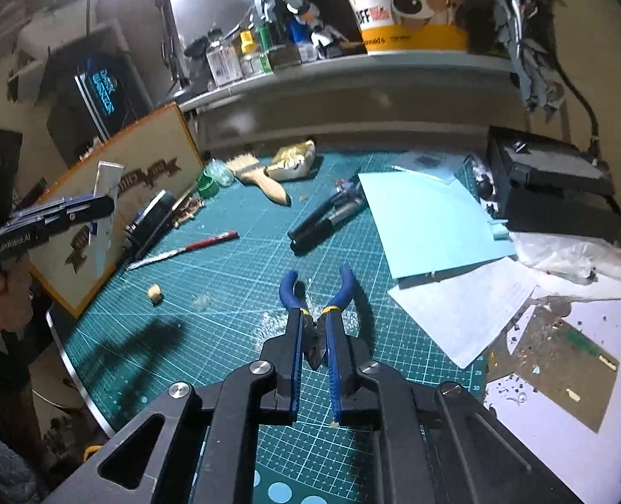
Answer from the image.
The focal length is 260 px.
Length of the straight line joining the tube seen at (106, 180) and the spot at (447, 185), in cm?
roughly 33.1 centimeters

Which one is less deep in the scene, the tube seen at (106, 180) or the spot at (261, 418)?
the spot at (261, 418)

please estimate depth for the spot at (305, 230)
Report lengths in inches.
roughly 9.7 inches

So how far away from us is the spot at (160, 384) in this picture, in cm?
roughly 16.7 centimeters

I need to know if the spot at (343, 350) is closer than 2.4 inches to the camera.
no

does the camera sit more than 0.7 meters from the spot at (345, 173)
no

